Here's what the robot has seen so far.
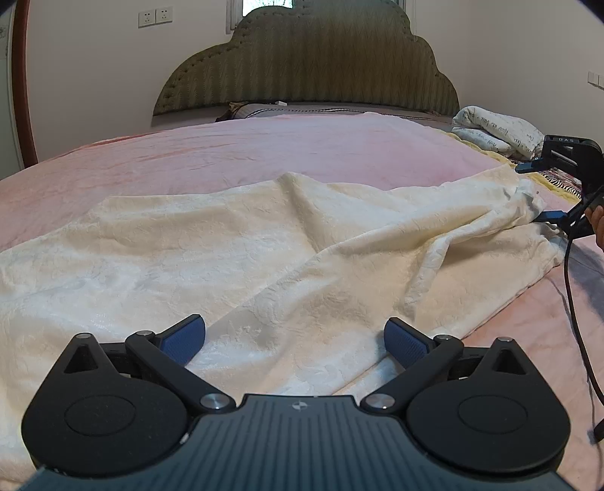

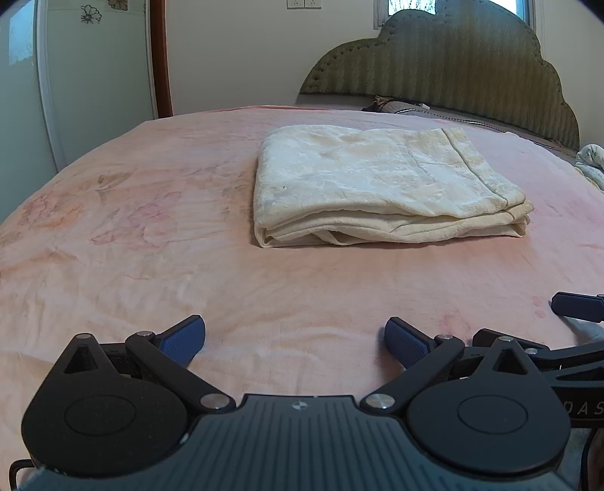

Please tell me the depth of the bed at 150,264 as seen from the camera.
19.3 cm, roughly.
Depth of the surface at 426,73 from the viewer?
It's about 117.9 cm away.
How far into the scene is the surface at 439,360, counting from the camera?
It's roughly 7.8 cm from the lens.
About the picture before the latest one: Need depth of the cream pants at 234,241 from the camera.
Roughly 20.6 cm from the viewpoint.
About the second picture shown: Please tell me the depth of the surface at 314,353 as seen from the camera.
Approximately 14.3 cm.
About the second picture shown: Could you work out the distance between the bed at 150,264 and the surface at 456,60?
I get 172.1 cm.
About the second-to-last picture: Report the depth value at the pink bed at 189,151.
Estimated at 44.2 cm.
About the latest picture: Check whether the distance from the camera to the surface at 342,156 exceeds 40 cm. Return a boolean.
false
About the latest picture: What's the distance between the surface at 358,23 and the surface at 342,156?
About 136.7 cm.
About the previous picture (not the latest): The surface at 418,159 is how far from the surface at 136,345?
Approximately 50.9 cm.
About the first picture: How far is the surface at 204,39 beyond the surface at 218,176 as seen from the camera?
Just about 69.8 cm.
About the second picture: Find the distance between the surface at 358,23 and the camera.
Close to 108.0 cm.
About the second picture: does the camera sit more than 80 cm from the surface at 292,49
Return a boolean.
true
